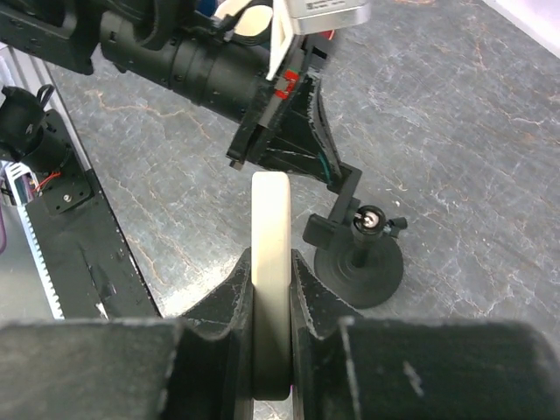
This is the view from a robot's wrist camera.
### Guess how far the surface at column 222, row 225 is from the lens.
approximately 487 mm

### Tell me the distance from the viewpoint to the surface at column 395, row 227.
approximately 299 mm

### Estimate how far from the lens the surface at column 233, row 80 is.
approximately 228 mm

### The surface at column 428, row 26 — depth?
approximately 570 mm

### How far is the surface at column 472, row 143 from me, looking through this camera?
approximately 487 mm

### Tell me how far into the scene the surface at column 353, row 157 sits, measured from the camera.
approximately 501 mm

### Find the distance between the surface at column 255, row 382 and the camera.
approximately 99 mm

